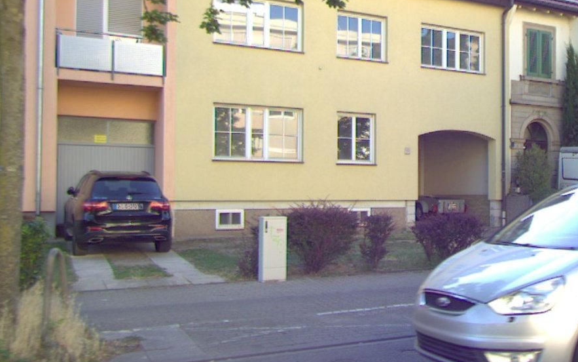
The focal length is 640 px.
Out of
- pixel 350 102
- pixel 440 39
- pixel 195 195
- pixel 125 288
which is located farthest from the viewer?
pixel 440 39

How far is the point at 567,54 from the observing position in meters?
22.0

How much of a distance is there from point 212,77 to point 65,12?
3.95 m

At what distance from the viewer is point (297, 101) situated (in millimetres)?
19009

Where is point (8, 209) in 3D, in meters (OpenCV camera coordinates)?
(-2.50, 0.25, 6.49)

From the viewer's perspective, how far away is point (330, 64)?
19425 mm

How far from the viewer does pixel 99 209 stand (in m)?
13.5

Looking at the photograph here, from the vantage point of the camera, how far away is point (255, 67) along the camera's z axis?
18639mm

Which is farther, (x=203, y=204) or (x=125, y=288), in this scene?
(x=203, y=204)

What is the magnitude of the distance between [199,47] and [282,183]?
166 inches

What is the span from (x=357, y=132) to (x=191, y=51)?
5.35m

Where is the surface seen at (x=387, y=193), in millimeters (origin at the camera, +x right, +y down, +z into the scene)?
(3107, 378, 20028)

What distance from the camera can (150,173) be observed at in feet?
62.4

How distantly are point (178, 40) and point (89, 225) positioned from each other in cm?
638

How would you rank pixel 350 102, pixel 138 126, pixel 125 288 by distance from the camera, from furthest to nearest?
pixel 138 126 → pixel 350 102 → pixel 125 288

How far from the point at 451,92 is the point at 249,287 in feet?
43.5

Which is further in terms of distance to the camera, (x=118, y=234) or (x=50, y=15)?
(x=50, y=15)

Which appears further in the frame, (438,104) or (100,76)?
(438,104)

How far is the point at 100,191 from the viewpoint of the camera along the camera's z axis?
44.3 feet

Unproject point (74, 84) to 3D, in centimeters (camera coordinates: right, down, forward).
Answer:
(-546, -244, 1825)

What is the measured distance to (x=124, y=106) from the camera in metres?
18.7

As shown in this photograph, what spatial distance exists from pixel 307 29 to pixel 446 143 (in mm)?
8443

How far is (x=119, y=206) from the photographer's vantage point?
44.6 ft
